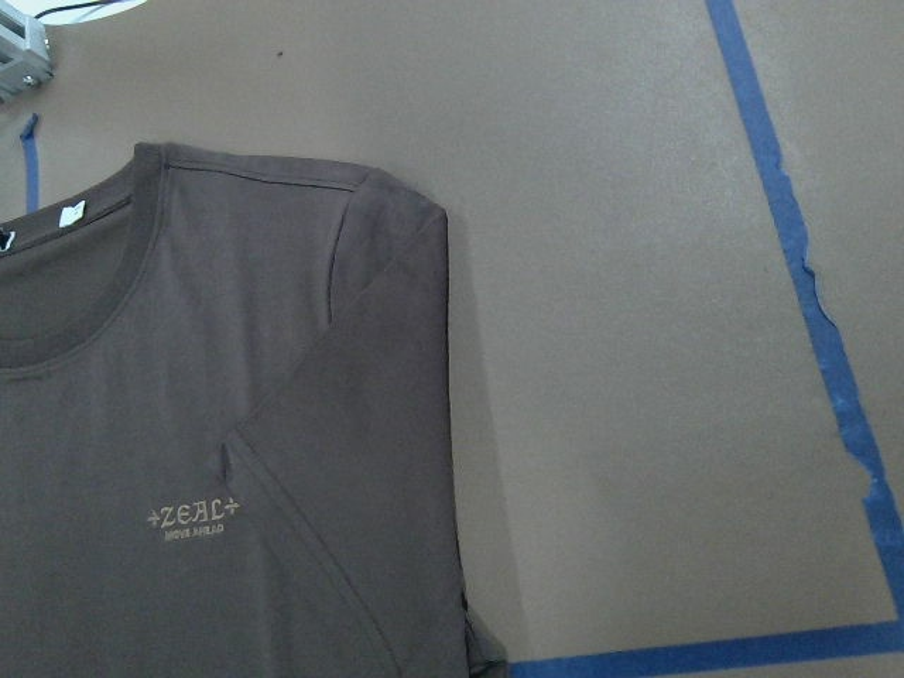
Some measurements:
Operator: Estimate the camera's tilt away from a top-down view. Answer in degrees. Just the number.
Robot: 22
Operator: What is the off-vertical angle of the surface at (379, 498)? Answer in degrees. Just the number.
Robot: 87
